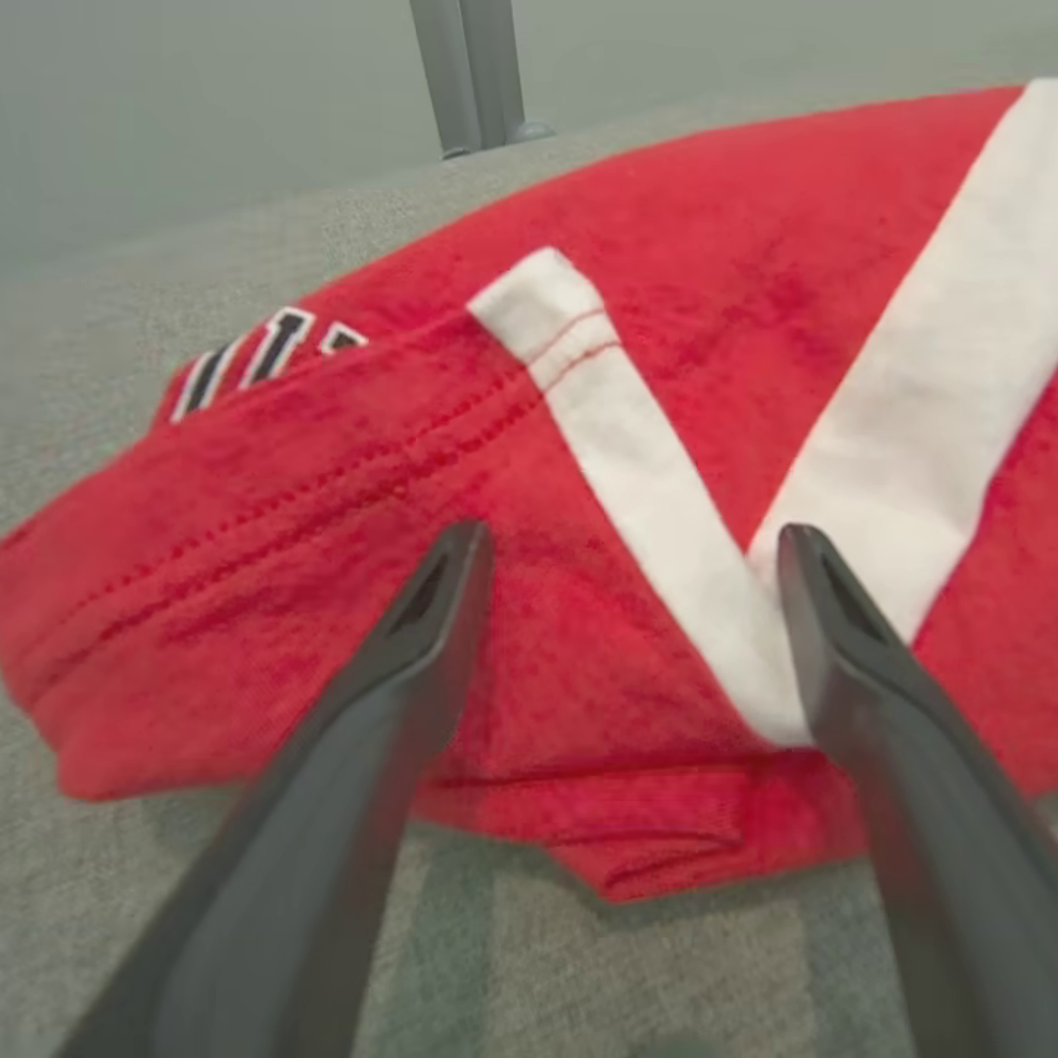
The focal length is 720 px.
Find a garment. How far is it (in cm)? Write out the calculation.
Position in the image: (939, 325)
Opposite edges: (694, 137), (815, 863)
Span in pixels = √((815 − 694)² + (863 − 137)²) = 736 px
Real span ≈ 11.9 cm
Depth = focal length × real span / span in pixels = 720 × 11.9 / 736 = 11.6 cm
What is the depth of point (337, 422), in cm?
10.1
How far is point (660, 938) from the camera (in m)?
0.10
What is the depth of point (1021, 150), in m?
0.12
